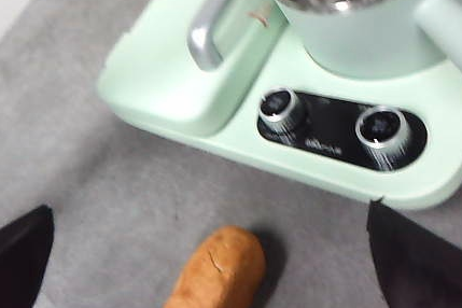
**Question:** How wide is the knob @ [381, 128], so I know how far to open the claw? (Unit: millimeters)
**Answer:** 32 millimeters

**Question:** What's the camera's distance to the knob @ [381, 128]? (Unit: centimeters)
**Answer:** 32.7 centimeters

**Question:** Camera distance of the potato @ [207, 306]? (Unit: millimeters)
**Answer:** 352 millimeters

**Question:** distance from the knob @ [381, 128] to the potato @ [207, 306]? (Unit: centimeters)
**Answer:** 17.7 centimeters

